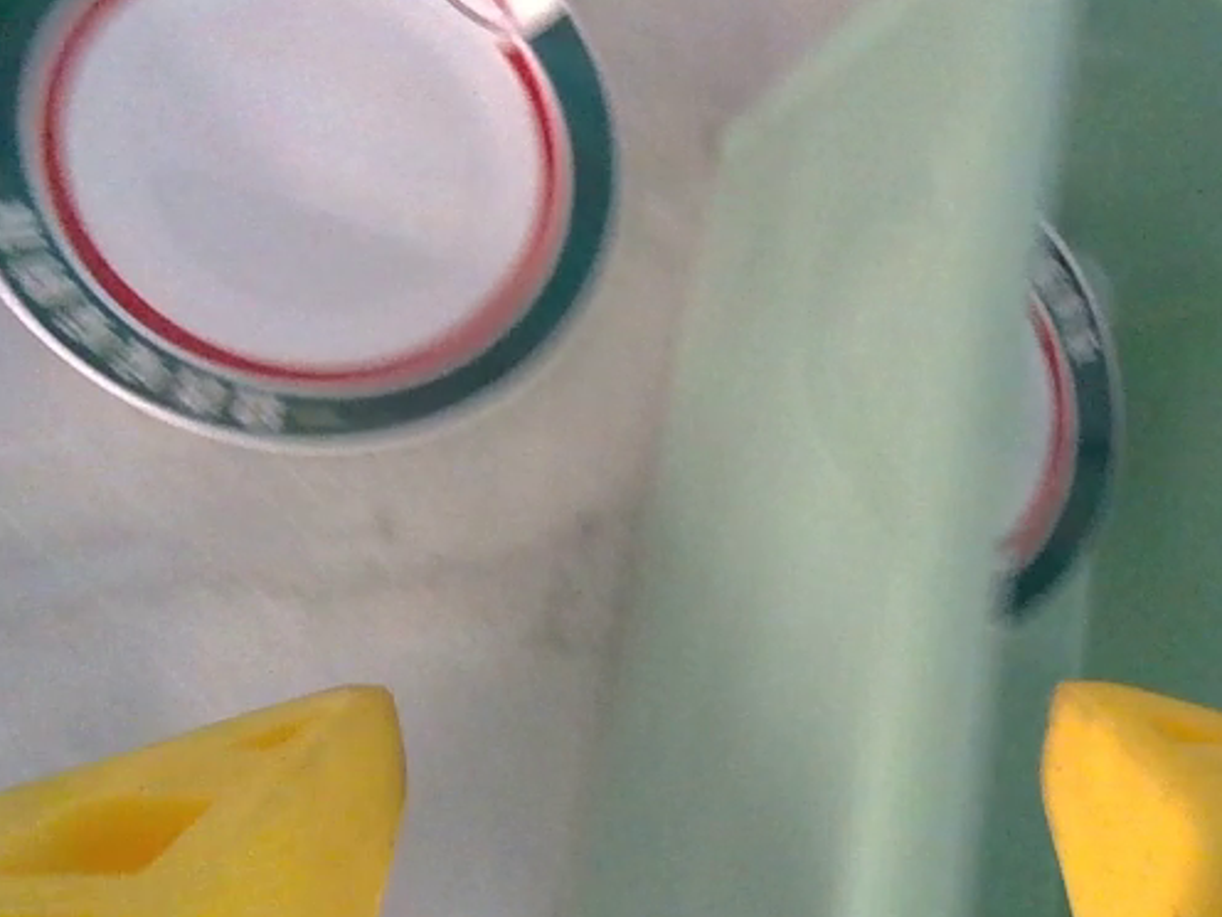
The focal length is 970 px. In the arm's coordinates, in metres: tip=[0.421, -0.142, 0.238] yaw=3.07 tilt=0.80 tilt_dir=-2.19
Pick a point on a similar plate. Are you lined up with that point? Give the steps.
Similar plate: at (287, 146)
Going straight down, the gripper lands at: (365, 629)
Gap right in the picture ≈ -0.032 m
Gap up in the picture ≈ 0.141 m
Picture right, in the arm's axes = (cos(yaw), sin(yaw)) = (cos(3.07), sin(3.07)) = (-0.997, 0.072)
Picture up, in the arm's axes = (-sin(yaw), cos(yaw)) = (-0.072, -0.997)
Move = gap right × picture right + gap up × picture up = -0.032 × (-0.997, 0.072) + 0.141 × (-0.072, -0.997) = (0.022, -0.143) m
Target = tip + move = (0.421, -0.142) + (0.022, -0.143) = (0.443, -0.285) m
Length of the move = √(0.022² + (-0.143)²) = 0.145 m
Lined up (within 0.02 m)? 0.145 ≥ 0.02, so no
